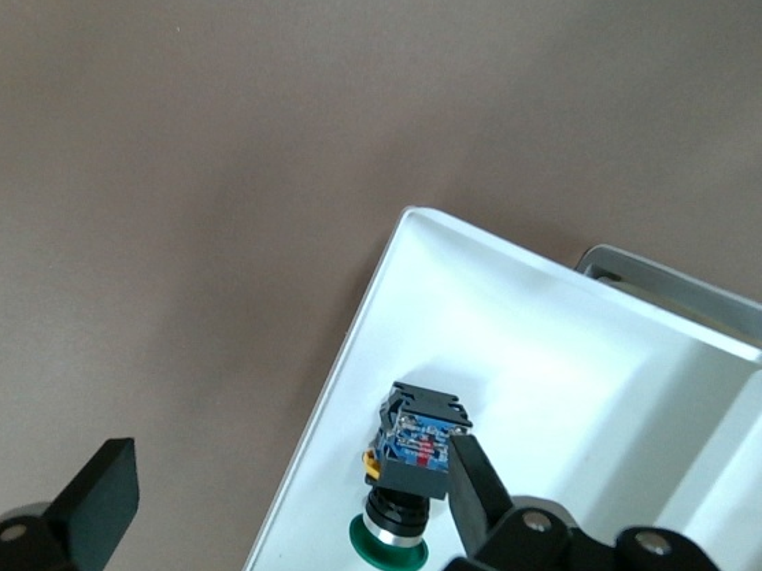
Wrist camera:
[request] Left or right: which way must the jaws travel to line up with the button located at column 414, row 477?
[reply] Right for the button located at column 414, row 477.
[request] To center the gripper on the drawer located at column 542, row 347, go left or right?
[reply] From what I can see, right.
[request] how far away is the drawer located at column 542, row 347 from the camera in this shot
Round it.
[reply] Roughly 25 cm from the viewpoint.
[request] How far must you still advance to be level with the button located at column 414, row 477? Round it.
[reply] I'd say 6 cm.
